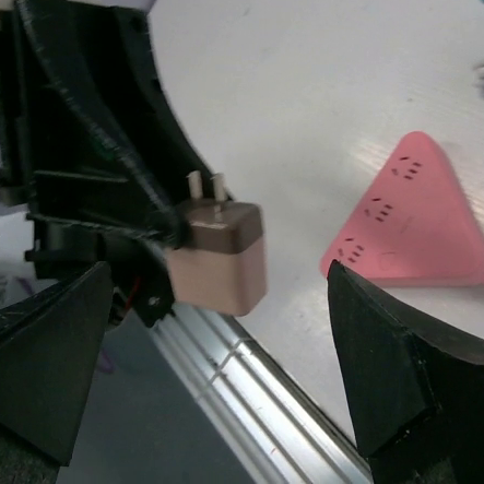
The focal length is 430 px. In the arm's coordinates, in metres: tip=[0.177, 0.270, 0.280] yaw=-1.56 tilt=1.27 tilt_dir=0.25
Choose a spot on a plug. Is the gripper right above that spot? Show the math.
Plug: at (217, 273)
Spot straight below the gripper: (431, 322)
Offset right in the picture ≈ -0.018 m
Offset up in the picture ≈ 0.006 m
Picture right, in the arm's axes = (cos(yaw), sin(yaw)) = (cos(-1.56), sin(-1.56)) = (0.011, -1.000)
Picture up, in the arm's axes = (-sin(yaw), cos(yaw)) = (1.000, 0.011)
Move = offset right * picture right + offset up * picture up = -0.018 * (0.011, -1.000) + 0.006 * (1.000, 0.011) = (0.006, 0.018) m
Target = tip + move = (0.177, 0.270) + (0.006, 0.018) = (0.183, 0.288) m
Distance to move = sqrt(0.006^2 + 0.018^2) = 0.019 m
Lined up (within 0.02 m)? 0.019 < 0.02, so yes
